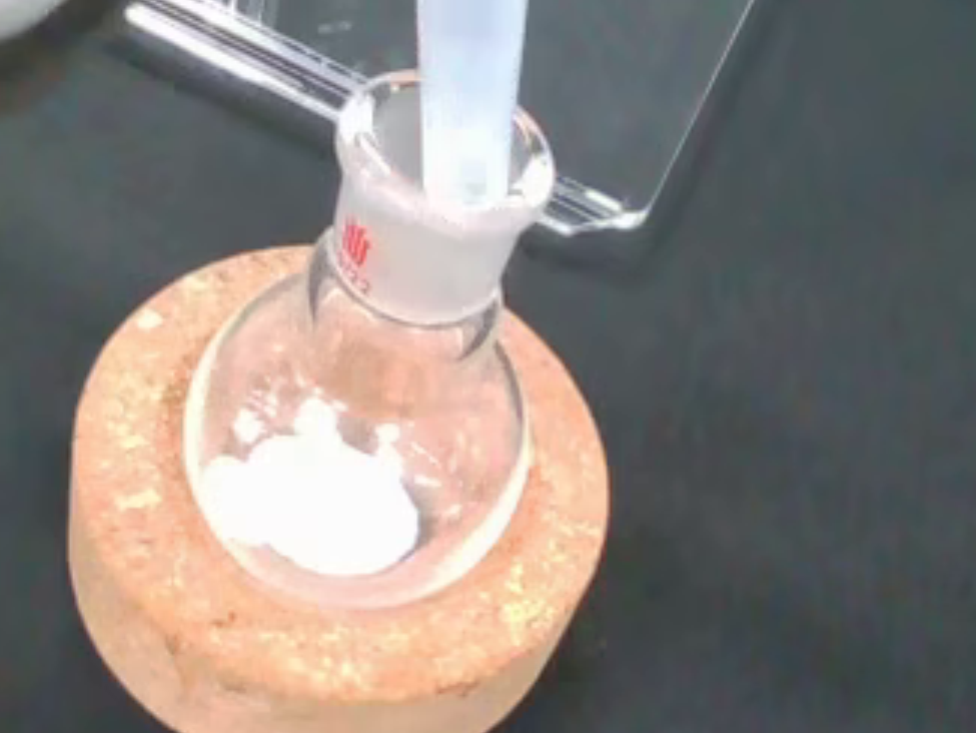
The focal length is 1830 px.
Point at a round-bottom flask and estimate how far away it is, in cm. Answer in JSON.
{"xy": [355, 410], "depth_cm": 24.4}
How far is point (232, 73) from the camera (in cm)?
33.5
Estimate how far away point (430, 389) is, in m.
0.24
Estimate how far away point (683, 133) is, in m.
0.36
